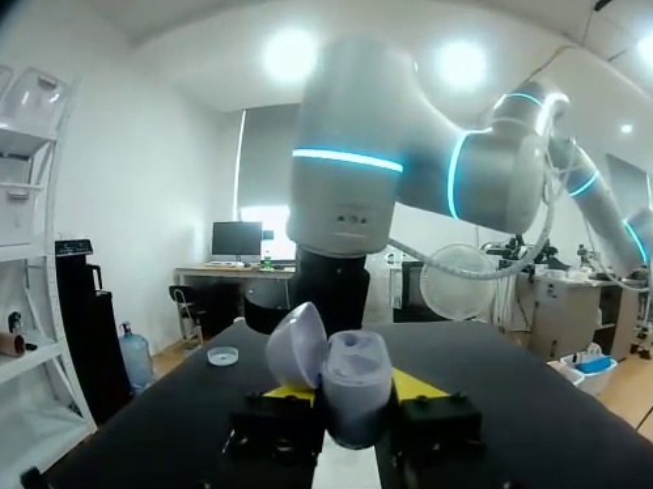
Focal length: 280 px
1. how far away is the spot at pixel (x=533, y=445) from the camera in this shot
approx. 17 cm
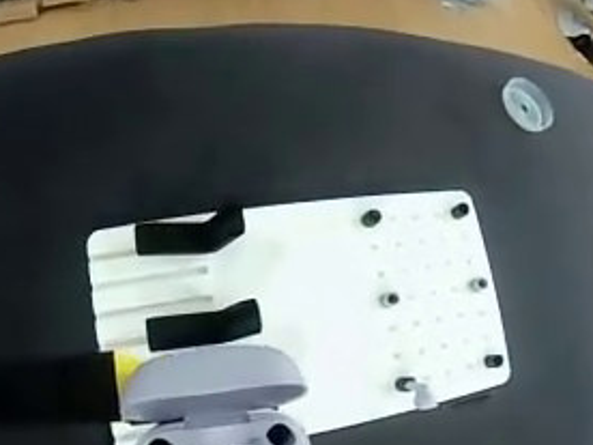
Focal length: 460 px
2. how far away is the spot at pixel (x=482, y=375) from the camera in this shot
approx. 31 cm
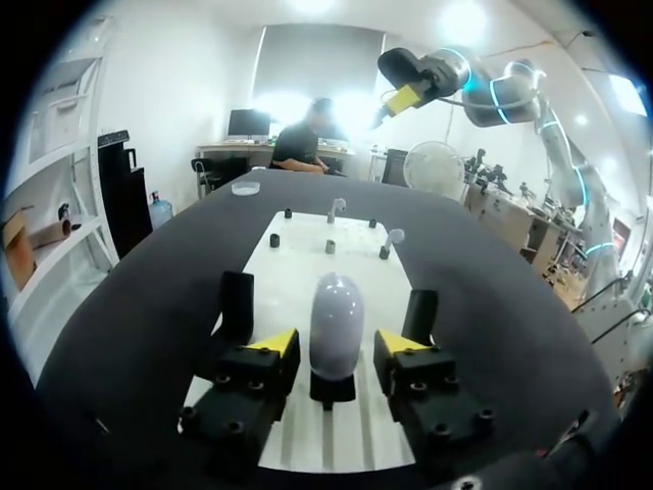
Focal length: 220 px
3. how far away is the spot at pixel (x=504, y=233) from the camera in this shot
approx. 143 cm
